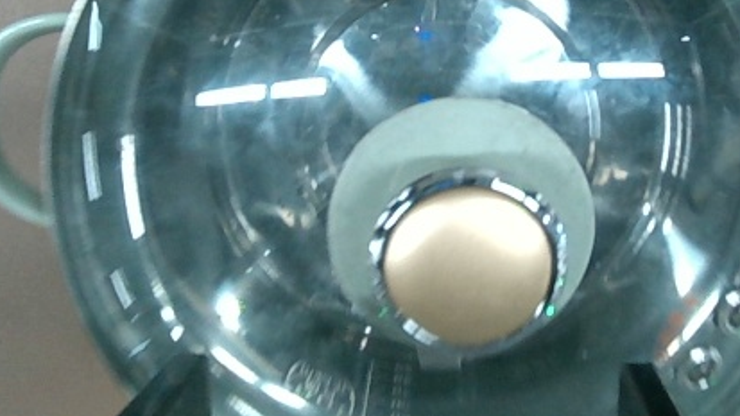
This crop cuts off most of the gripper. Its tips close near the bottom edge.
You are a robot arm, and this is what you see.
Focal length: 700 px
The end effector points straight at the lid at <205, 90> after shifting seven centimetres left and seven centimetres up.
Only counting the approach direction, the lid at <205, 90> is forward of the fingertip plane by seven centimetres.
